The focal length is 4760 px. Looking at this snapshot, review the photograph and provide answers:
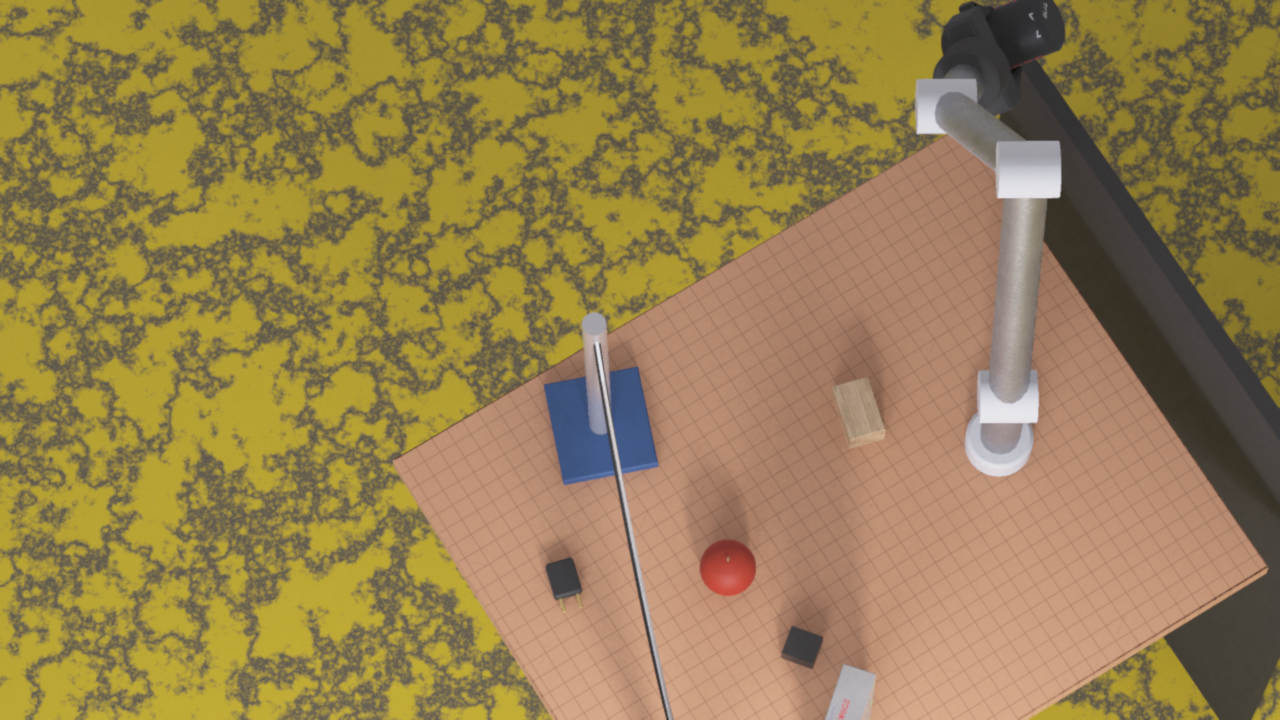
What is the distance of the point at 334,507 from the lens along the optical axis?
6.16 meters

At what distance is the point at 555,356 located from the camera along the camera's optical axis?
20.416 ft

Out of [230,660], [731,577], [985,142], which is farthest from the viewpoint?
[230,660]

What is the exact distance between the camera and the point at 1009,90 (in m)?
5.06

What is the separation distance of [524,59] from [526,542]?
128.7 cm

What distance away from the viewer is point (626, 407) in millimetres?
5247

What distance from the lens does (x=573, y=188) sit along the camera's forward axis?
629.6 cm

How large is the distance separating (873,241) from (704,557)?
1.397 feet

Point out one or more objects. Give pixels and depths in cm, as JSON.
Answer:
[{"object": "block", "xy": [802, 647], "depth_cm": 515.1}]

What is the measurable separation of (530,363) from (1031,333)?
54.15 inches

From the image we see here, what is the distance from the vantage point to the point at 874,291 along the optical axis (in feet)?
17.39

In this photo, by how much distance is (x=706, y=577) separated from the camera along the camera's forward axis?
16.921 feet

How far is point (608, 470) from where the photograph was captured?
17.142ft

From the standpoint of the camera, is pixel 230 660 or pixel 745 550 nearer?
pixel 745 550

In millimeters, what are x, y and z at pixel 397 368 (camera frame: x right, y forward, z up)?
(-317, 6220, -11)

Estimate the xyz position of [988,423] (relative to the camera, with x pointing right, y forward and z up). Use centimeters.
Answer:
(37.5, 512.8, -6.8)

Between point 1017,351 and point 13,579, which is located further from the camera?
point 13,579

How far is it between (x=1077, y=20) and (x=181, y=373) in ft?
4.20
